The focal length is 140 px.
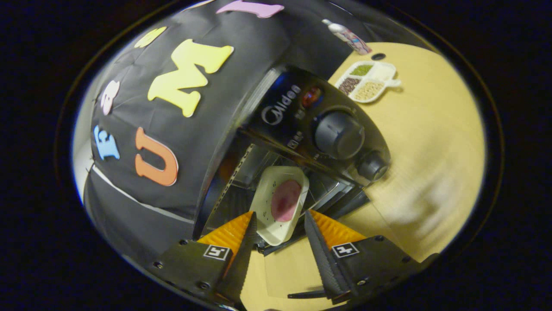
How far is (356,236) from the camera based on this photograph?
0.075 metres

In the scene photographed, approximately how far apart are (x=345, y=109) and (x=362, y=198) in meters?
0.141

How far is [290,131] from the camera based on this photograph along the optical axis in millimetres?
91

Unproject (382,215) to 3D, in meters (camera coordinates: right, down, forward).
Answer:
(0.148, 0.091, 0.134)

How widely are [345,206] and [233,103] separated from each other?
0.490m

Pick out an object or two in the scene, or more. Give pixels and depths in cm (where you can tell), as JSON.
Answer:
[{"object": "electric oven", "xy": [302, 143], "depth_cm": 9.8}, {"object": "plate", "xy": [280, 203]}, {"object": "lowered glass door", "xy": [297, 268]}]

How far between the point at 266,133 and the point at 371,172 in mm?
118

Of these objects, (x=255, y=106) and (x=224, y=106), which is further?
(x=224, y=106)

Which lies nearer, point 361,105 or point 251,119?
point 251,119

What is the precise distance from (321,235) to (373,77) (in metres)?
0.350

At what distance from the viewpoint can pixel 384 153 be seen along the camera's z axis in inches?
5.00

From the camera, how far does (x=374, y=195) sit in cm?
16.0

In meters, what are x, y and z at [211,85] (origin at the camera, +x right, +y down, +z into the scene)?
(-0.232, -0.294, 0.383)

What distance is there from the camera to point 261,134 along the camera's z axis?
88mm

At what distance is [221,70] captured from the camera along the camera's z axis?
1.157 ft

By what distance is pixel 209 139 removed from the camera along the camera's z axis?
1.667 feet

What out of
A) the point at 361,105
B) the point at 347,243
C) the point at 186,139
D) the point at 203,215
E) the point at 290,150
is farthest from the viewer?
the point at 186,139

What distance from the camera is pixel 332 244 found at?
73 millimetres
